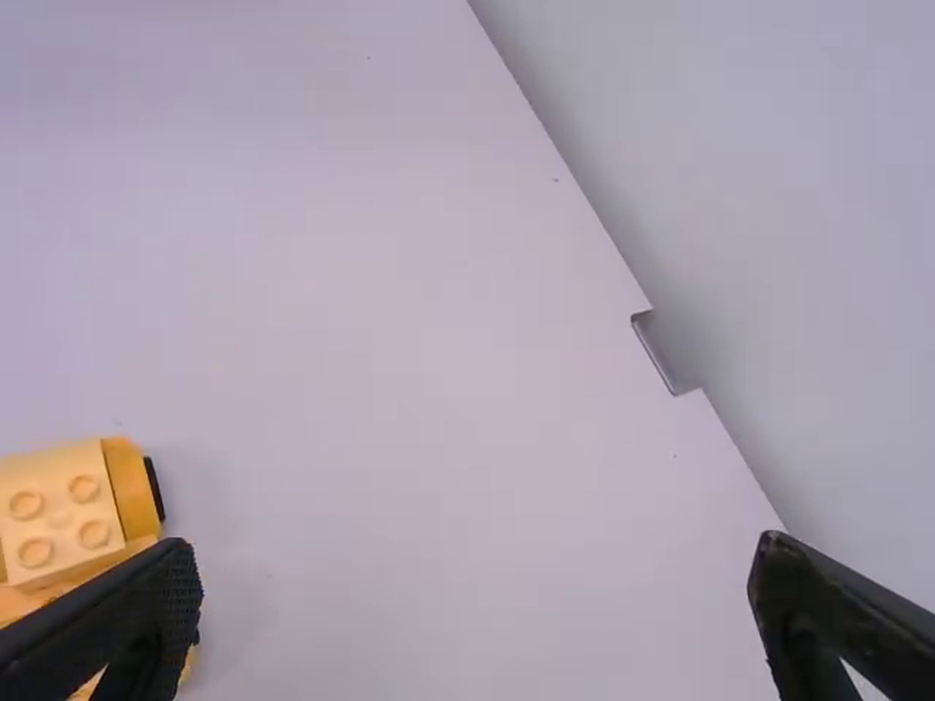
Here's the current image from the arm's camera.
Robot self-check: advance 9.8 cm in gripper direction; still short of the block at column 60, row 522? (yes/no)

no

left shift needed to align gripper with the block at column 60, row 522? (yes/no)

yes

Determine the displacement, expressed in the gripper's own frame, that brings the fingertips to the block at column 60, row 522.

left by 13.6 cm; down by 5.8 cm; forward by 7.3 cm

